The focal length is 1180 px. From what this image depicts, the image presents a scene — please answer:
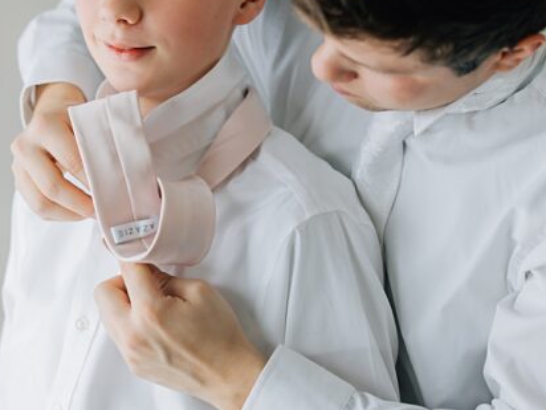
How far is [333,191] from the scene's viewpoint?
1092 mm

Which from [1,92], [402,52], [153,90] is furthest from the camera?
[1,92]

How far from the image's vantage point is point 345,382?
3.30ft

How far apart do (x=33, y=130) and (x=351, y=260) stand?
1.02 ft

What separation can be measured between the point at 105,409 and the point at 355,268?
27 centimetres

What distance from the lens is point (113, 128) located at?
940 millimetres

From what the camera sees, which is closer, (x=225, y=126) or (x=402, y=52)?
(x=402, y=52)

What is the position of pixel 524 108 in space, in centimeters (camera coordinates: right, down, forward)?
(21, -8, 104)

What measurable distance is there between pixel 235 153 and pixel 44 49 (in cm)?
26

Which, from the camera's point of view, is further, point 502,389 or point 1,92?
point 1,92

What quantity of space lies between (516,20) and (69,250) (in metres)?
0.50

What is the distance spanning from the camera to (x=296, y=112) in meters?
1.24

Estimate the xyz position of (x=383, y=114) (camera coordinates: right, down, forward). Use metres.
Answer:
(0.10, -0.08, 1.10)

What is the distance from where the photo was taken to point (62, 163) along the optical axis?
40.1 inches

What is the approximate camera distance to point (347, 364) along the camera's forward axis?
1051mm

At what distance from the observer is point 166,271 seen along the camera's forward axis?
1055 mm

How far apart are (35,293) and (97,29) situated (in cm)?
30

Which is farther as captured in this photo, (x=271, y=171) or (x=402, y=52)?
(x=271, y=171)

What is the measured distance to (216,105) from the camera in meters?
1.09

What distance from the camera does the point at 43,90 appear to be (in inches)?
45.8

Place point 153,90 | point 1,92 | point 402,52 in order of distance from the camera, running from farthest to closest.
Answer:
1. point 1,92
2. point 153,90
3. point 402,52

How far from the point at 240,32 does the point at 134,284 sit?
386mm

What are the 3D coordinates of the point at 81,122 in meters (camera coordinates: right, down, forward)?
(-0.15, -0.07, 0.94)
